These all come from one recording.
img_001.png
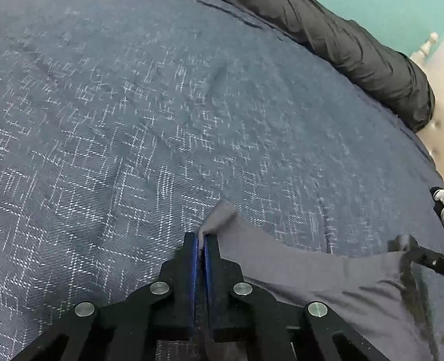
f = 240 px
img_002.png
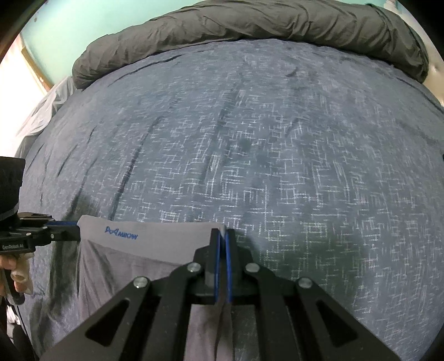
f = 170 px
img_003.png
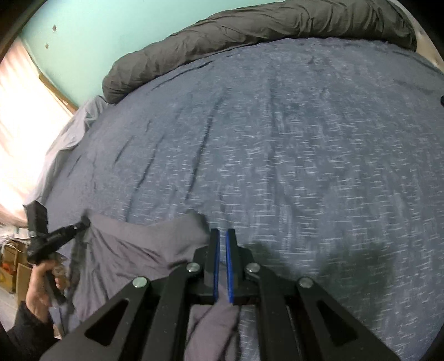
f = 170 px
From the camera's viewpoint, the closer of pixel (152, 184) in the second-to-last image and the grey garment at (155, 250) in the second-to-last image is the grey garment at (155, 250) in the second-to-last image.
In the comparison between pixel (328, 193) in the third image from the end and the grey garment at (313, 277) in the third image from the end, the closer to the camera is the grey garment at (313, 277) in the third image from the end.
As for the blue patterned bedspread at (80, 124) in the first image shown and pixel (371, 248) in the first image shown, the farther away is pixel (371, 248) in the first image shown.
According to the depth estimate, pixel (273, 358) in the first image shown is 2 in from the camera.
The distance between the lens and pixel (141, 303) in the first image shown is 3 in.
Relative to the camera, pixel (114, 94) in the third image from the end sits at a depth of 7 in.
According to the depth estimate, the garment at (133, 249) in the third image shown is 8 in from the camera.
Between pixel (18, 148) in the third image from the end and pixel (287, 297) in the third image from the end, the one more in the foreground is pixel (18, 148) in the third image from the end.
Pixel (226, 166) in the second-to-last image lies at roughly 7 in from the camera.
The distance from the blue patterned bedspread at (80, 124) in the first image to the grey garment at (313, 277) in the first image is 9 in.
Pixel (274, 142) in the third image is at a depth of 8 in.
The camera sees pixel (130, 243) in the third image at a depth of 8 in.
